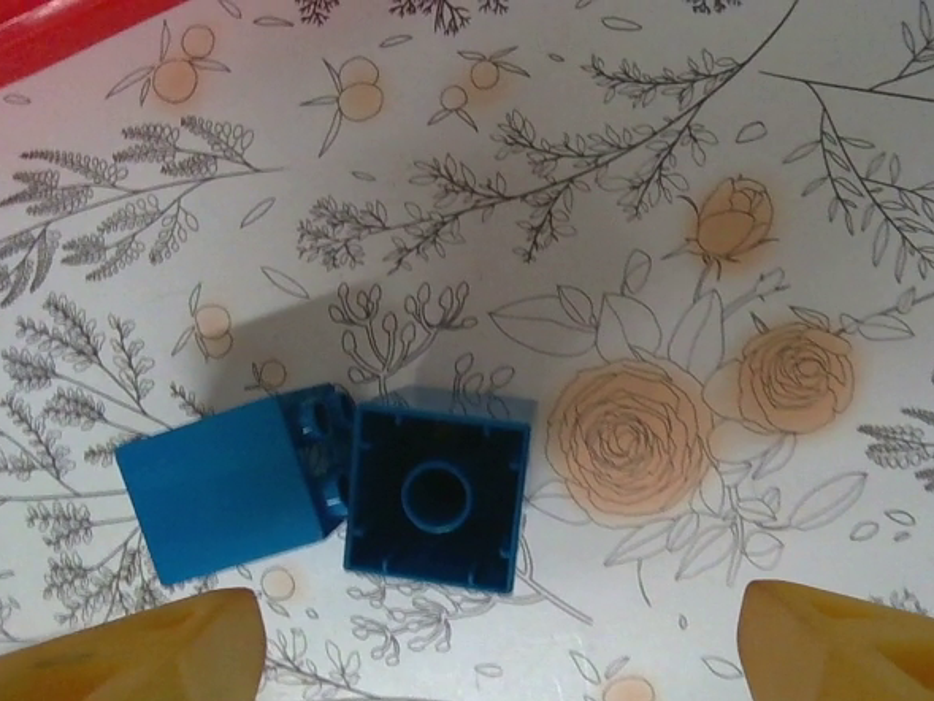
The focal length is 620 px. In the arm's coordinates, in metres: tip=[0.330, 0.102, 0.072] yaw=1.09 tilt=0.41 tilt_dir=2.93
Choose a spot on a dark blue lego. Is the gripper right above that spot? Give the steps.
Dark blue lego: at (438, 455)
Spot straight below the gripper: (513, 571)
Error right in the image ~ -0.014 m
Error up in the image ~ 0.021 m
Image right, in the arm's axes = (cos(yaw), sin(yaw)) = (cos(1.09), sin(1.09)) = (0.462, 0.887)
Image up, in the arm's axes = (-sin(yaw), cos(yaw)) = (-0.887, 0.462)
Move = error right * image right + error up * image up = -0.014 * (0.462, 0.887) + 0.021 * (-0.887, 0.462) = (-0.025, -0.003) m
Target = tip + move = (0.330, 0.102) + (-0.025, -0.003) = (0.305, 0.099) m
Distance to move = sqrt((-0.025)**2 + (-0.003)**2) = 0.025 m
Lined up (within 0.02 m)? 0.025 >= 0.02, so no
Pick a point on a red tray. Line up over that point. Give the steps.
Red tray: at (30, 35)
Spot straight below the gripper: (513, 571)
Error right in the image ~ -0.094 m
Error up in the image ~ 0.104 m
Image right, in the arm's axes = (cos(yaw), sin(yaw)) = (cos(1.09), sin(1.09)) = (0.462, 0.887)
Image up, in the arm's axes = (-sin(yaw), cos(yaw)) = (-0.887, 0.462)
Move = error right * image right + error up * image up = -0.094 * (0.462, 0.887) + 0.104 * (-0.887, 0.462) = (-0.136, -0.035) m
Target = tip + move = (0.330, 0.102) + (-0.136, -0.035) = (0.194, 0.067) m
Distance to move = sqrt((-0.136)**2 + (-0.035)**2) = 0.140 m
Lined up to begin with (within 0.02 m)? 0.140 >= 0.02, so no
